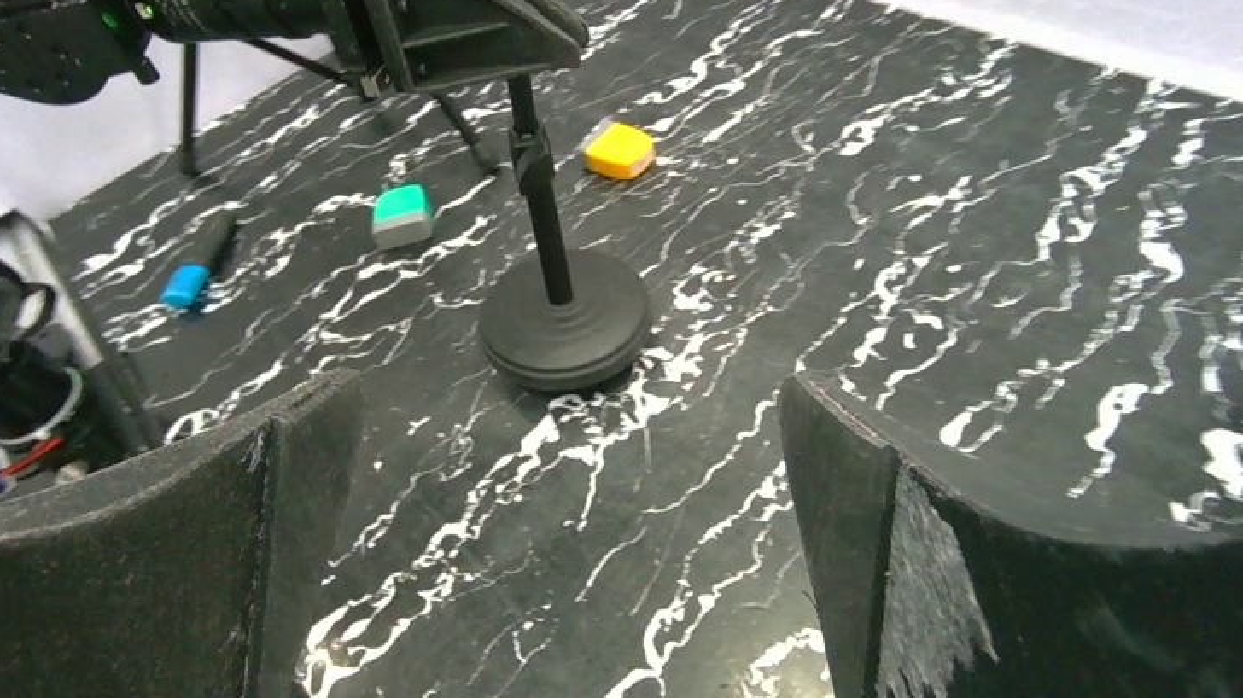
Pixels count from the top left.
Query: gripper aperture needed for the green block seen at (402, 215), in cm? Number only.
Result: 4.8
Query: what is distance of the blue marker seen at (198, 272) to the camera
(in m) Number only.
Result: 0.600
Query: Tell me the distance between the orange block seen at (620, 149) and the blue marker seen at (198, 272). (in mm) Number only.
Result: 357
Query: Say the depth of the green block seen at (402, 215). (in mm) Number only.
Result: 583
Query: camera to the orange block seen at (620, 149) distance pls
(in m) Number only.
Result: 0.592
